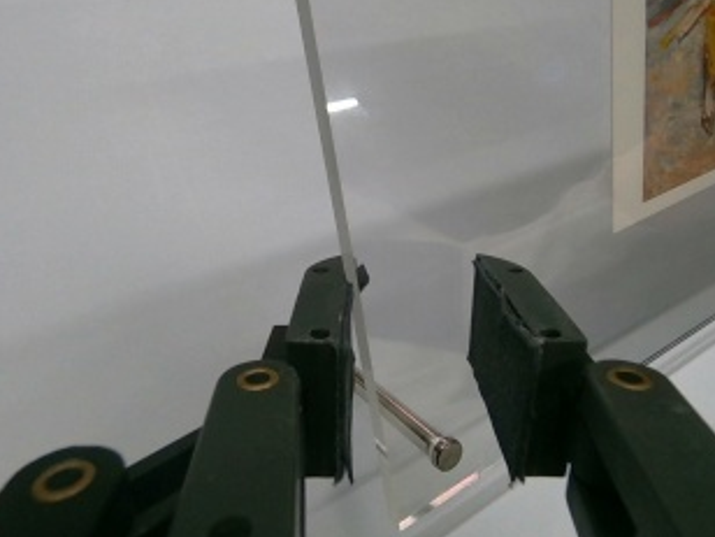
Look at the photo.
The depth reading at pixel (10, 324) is 16 centimeters.
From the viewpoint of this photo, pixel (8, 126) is 21 centimeters away.
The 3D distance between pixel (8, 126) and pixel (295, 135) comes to 12 centimeters.
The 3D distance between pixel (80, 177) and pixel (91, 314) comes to 7 centimeters.
